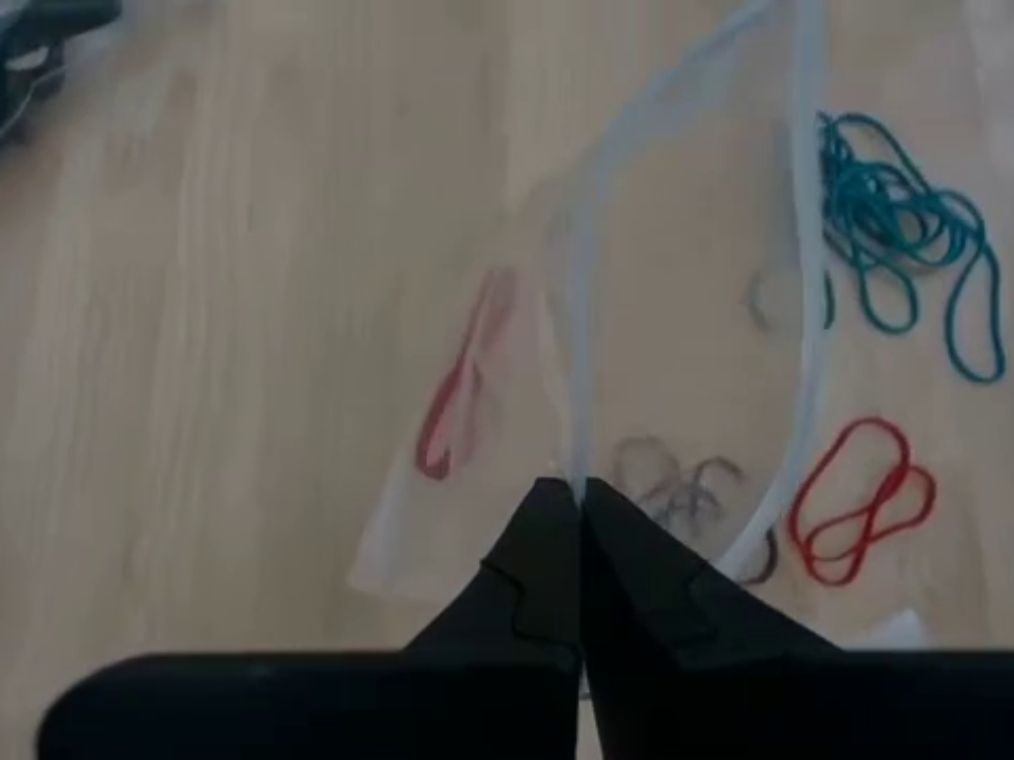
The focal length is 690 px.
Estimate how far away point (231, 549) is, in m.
0.237
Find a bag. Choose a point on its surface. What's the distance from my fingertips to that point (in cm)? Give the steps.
Where the fingertips would meet: at (578, 505), depth ≈ 11.0 cm
Bag: at (634, 370), depth ≈ 28.5 cm
Forward = object depth - fingertip depth = 28.5 - 11.0 = 17.5 cm
Right of the fingertips ≈ 4.0 cm
Down from the fingertips ≈ -2.6 cm
Straight-line distance = sqrt(forward^2 + right^2 + down^2) = sqrt(17.5^2 + 4.0^2 + (-2.6)^2) = 18.1 cm
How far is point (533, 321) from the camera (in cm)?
28.1
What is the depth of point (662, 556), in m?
0.076
